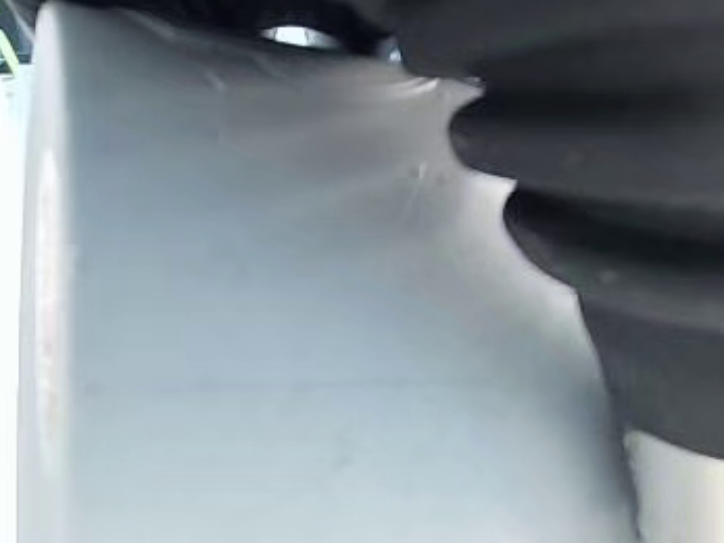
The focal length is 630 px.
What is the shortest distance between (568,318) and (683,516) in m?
0.03

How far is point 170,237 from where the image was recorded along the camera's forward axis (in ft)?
0.21

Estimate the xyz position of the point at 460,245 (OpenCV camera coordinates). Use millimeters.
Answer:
(12, -3, 75)

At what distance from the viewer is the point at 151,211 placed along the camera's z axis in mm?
65

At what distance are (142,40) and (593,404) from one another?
6.8cm

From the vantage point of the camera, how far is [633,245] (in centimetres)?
5.6

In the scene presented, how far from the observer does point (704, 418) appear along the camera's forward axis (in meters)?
0.06

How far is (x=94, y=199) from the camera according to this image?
0.209 feet

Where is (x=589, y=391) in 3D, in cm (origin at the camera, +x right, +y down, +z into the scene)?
(2.8, 1.5, 7.8)

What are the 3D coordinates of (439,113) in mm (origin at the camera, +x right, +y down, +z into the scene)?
(9, -19, 77)

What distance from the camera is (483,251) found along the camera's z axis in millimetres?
76

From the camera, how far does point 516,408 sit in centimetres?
7.4

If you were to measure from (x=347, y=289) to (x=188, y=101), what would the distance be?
0.090 feet

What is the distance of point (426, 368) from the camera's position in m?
0.07

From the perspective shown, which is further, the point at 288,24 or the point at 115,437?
the point at 288,24

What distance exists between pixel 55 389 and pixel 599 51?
0.185 ft

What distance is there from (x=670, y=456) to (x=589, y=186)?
0.04m

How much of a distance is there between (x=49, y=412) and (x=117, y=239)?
0.059ft

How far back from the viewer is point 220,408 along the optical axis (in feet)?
0.21
